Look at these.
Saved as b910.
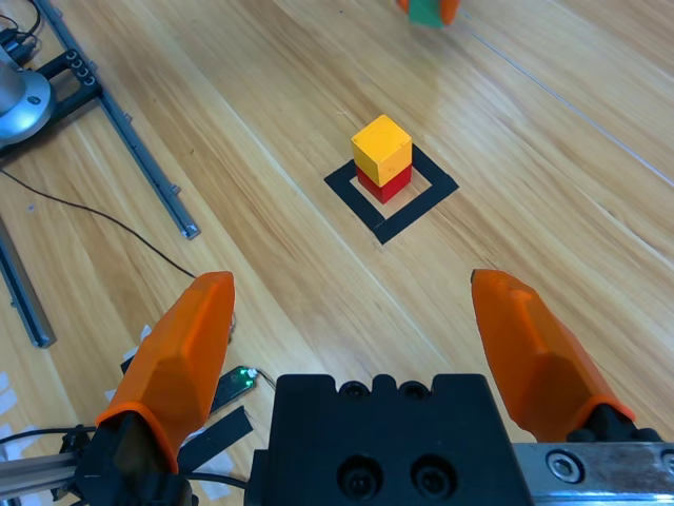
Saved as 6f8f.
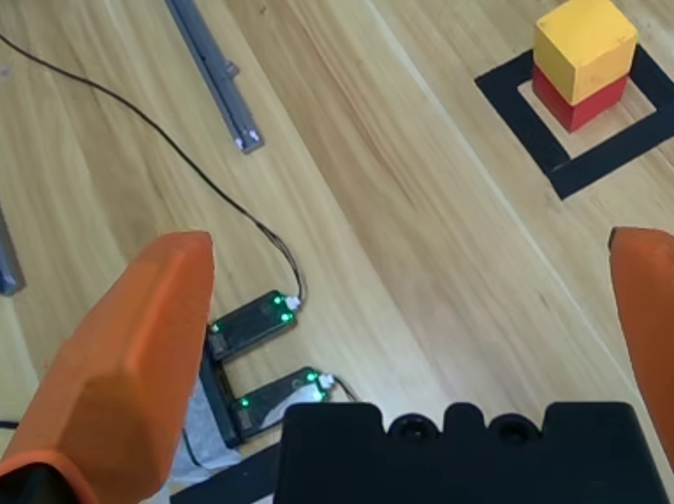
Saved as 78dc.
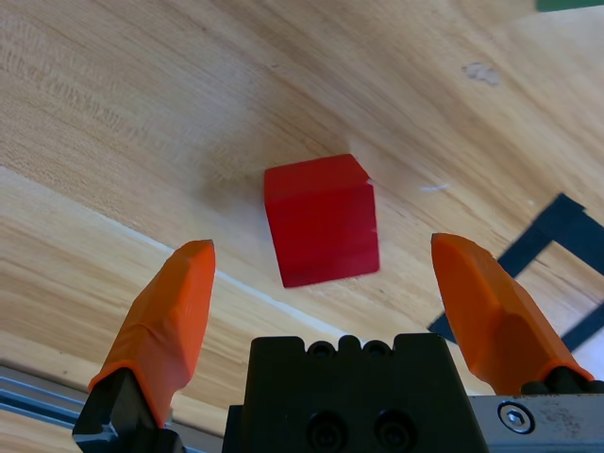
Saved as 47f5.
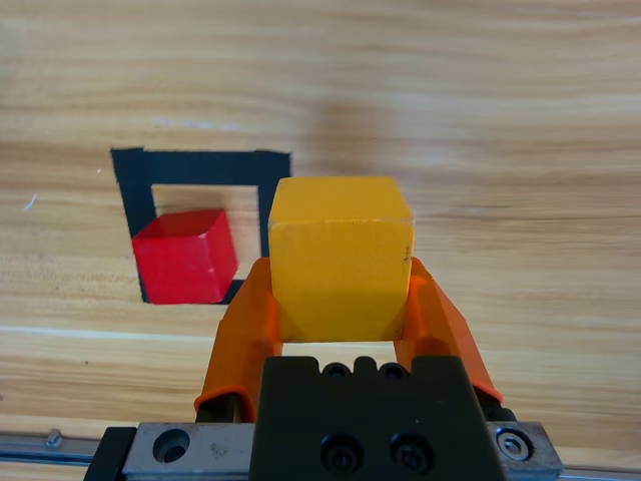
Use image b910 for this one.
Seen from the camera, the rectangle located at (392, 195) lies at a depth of 17.0 in.
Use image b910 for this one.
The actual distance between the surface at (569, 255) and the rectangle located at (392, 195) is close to 7.1 in.
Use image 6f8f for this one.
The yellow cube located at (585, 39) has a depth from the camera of 13.8 in.
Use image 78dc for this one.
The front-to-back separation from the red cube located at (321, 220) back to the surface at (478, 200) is 1.9 in.
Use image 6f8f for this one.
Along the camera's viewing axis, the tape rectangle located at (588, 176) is 16.2 in out.
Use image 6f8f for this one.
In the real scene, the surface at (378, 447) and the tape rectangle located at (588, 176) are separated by 14.6 in, point to point.
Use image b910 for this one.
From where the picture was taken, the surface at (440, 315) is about 15.3 in away.
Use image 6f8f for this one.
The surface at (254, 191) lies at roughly 18.2 in from the camera.
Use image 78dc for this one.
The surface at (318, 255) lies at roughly 5.7 in from the camera.
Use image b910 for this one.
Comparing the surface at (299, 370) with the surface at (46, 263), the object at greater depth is the surface at (46, 263).
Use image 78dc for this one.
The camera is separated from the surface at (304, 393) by 2.6 in.
